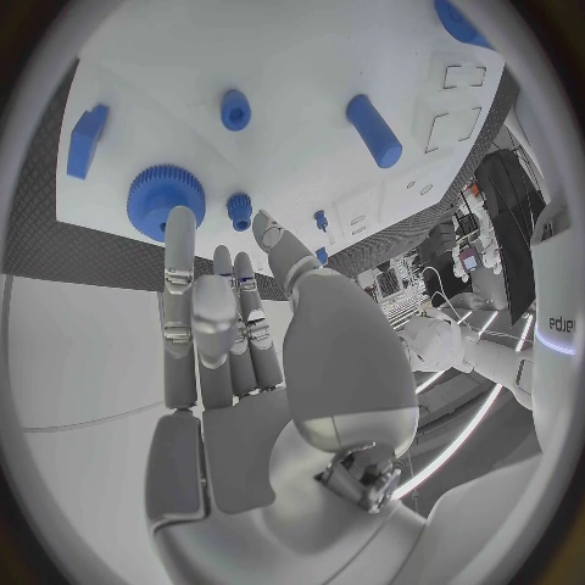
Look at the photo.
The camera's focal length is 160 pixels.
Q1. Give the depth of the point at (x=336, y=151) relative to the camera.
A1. 4.5 inches.

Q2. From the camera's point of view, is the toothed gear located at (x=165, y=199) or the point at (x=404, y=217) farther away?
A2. The point at (x=404, y=217).

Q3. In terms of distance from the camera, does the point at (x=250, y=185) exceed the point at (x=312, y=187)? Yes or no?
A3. No.

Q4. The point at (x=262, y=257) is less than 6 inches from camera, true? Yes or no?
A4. No.

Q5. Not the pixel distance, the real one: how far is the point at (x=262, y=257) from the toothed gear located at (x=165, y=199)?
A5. 6.8 inches.

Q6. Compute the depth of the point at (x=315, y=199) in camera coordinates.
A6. 6.7 inches.

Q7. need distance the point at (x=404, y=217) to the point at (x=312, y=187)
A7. 9.1 inches.

